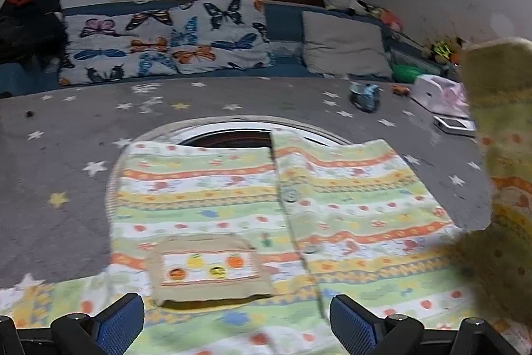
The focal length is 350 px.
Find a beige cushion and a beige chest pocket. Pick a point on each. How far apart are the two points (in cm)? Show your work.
Beige cushion: pixel (344, 44), depth ≈ 196.6 cm
Beige chest pocket: pixel (209, 270), depth ≈ 24.5 cm
Gap across the image ≈ 131.0 cm
Depth gap = 196.6 − 24.5 = 172.1 cm
Distance = √(gap across the image² + depth gap²) = √(131.0² + 172.1²) = 216.3 cm
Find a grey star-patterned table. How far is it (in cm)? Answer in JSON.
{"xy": [13, 174], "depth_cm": 32.8}
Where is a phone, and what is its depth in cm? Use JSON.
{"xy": [455, 124], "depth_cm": 53.6}
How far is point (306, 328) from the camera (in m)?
0.20
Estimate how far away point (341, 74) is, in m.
1.92
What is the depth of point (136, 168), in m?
0.34
